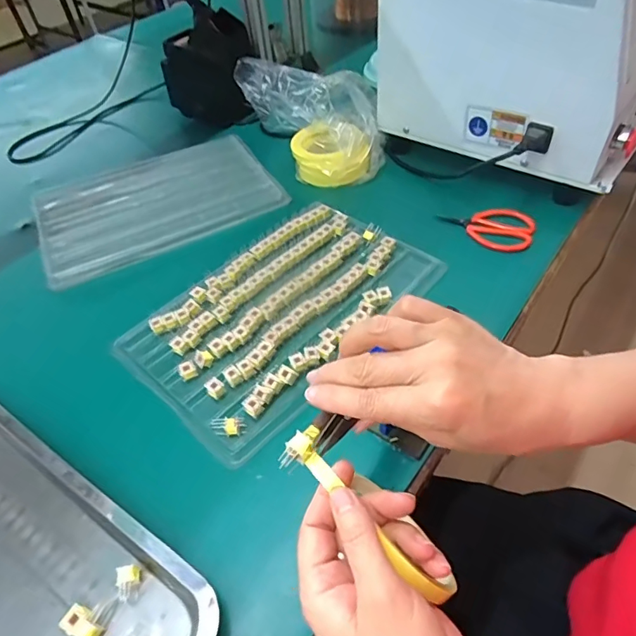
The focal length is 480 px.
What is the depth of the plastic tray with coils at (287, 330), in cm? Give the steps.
Opposite edges: (178, 418), (377, 225)
Actual span ~ 30.1 cm
Apparent span = sqrt((377 - 178)**2 + (418 - 225)**2) = 277 px
Distance = focal length * actual span / apparent span = 480 * 30.1 / 277 = 52.2 cm
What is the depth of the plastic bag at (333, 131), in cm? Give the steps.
Opposite edges: (243, 94), (376, 95)
Actual span ~ 20.1 cm
Apparent span = sqrt((376 - 243)**2 + (95 - 94)**2) = 133 px
Distance = focal length * actual span / apparent span = 480 * 20.1 / 133 = 72.5 cm
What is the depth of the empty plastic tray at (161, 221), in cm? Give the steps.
Opposite edges: (38, 246), (261, 164)
Actual span ~ 33.8 cm
Apparent span = sqrt((261 - 38)**2 + (246 - 164)**2) = 238 px
Distance = focal length * actual span / apparent span = 480 * 33.8 / 238 = 68.2 cm
